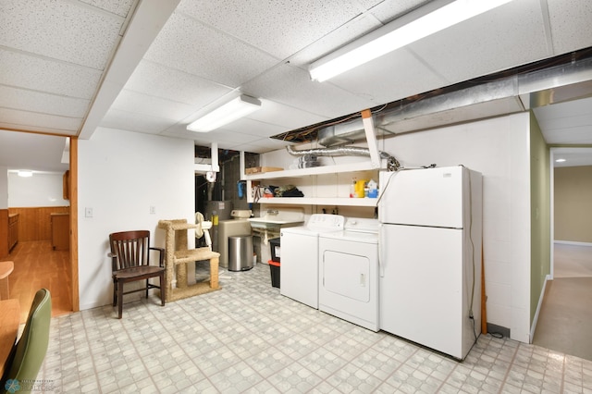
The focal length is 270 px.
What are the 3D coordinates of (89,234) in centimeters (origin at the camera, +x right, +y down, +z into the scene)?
(-255, 46, 336)

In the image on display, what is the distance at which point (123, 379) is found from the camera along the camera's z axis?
2.02 meters

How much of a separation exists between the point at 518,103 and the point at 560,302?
294 centimetres

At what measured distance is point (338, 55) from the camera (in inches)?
64.1

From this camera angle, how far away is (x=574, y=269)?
5.18 m

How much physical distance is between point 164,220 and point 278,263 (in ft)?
5.77

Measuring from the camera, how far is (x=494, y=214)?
8.88 ft

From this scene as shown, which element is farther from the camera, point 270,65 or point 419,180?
point 419,180

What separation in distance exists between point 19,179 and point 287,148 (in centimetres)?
905

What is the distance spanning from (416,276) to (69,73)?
3.03 m

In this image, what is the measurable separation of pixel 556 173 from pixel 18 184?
1592cm

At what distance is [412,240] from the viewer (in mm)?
2496

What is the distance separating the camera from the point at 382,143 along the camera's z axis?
350cm

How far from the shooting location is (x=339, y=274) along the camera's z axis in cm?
302

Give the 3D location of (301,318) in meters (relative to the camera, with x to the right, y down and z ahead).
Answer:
(0.06, 1.36, 3.04)

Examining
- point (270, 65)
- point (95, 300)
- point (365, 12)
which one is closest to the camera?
point (365, 12)

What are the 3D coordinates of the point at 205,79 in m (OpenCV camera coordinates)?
(-0.68, -0.89, 2.07)

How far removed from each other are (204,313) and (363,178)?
2635mm

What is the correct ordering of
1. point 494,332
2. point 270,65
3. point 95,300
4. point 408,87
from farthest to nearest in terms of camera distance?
point 95,300
point 494,332
point 408,87
point 270,65

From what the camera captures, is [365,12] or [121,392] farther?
[121,392]

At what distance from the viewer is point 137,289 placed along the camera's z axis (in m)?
3.54

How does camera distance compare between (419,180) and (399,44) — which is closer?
(399,44)

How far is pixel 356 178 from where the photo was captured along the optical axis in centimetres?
387
